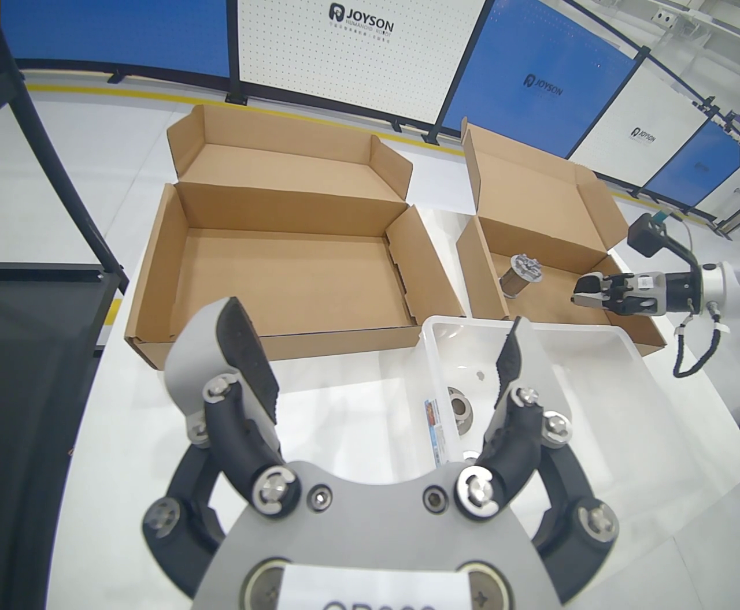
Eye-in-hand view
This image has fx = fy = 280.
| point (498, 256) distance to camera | 0.521 metres |
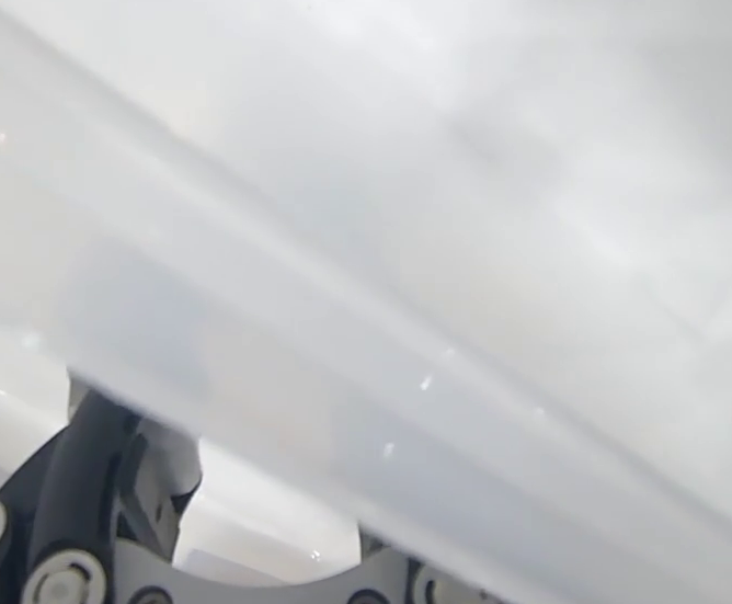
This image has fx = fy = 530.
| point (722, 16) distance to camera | 0.107 metres |
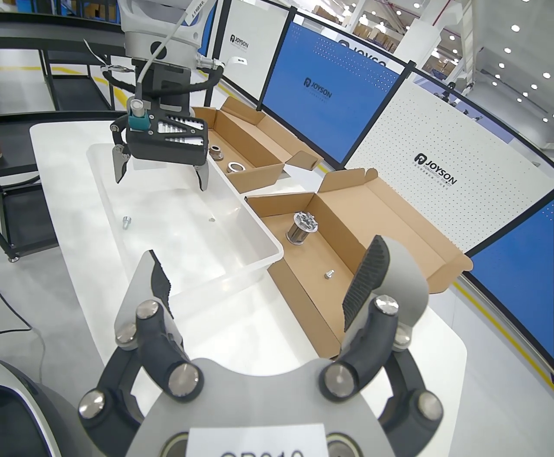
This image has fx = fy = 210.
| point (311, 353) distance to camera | 0.317 metres |
